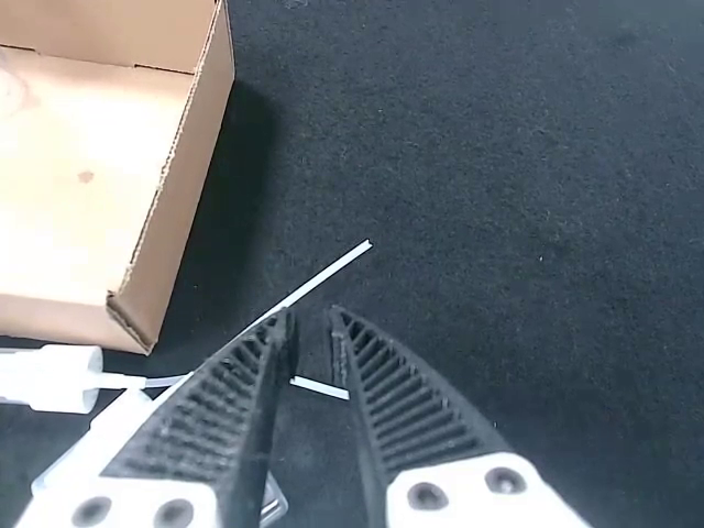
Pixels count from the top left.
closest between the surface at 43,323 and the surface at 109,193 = The surface at 43,323
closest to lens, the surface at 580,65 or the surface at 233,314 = The surface at 233,314
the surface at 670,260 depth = 22.4 cm
